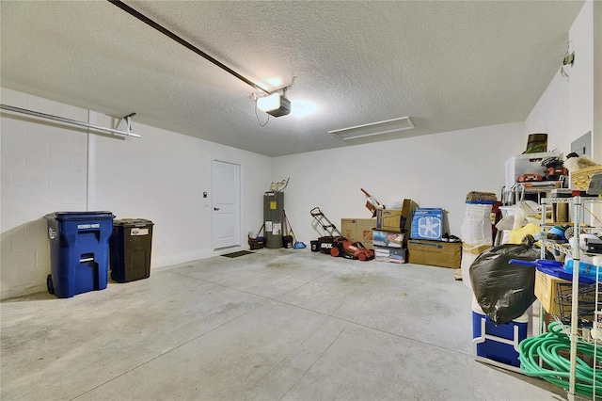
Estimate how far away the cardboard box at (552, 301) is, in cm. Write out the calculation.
Opposite edges: (534, 287), (594, 306)
True size: about 30.7 cm
Size in pixels = sqrt((594 - 534)^2 + (306 - 287)^2) = 63 px
Focal length: about 230 px
Depth = focal length * true size / size in pixels = 230 * 30.7 / 63 = 112.1 cm
